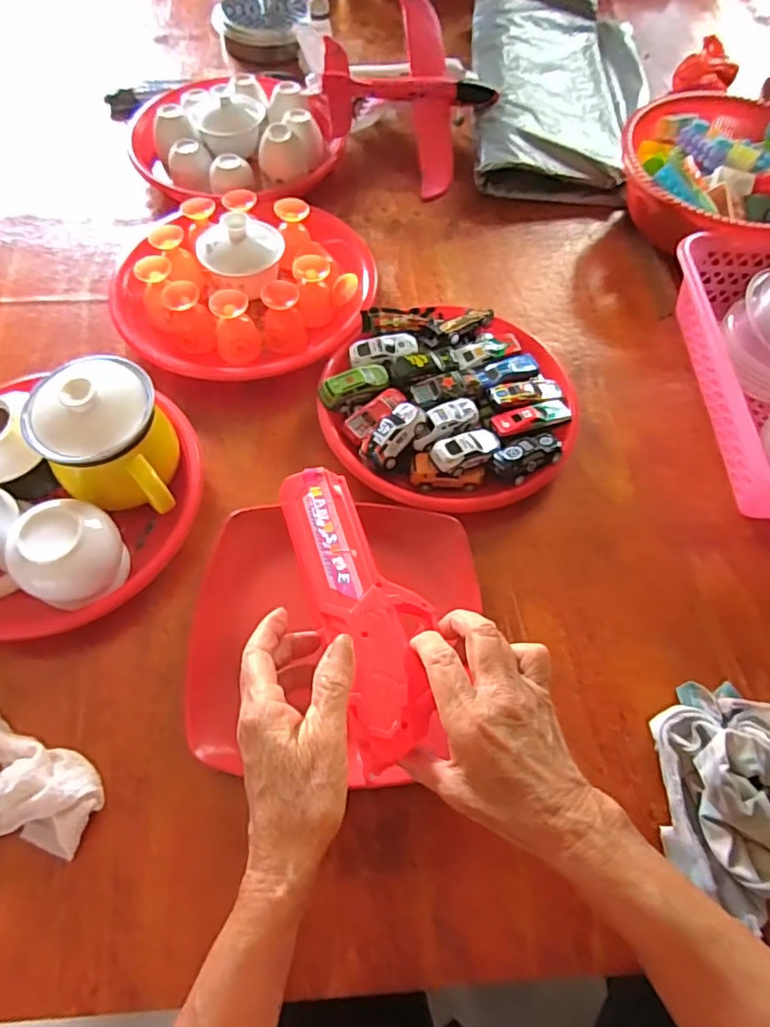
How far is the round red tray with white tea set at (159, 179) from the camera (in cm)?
71.5
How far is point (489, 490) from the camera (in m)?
0.52
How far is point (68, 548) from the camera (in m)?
0.41
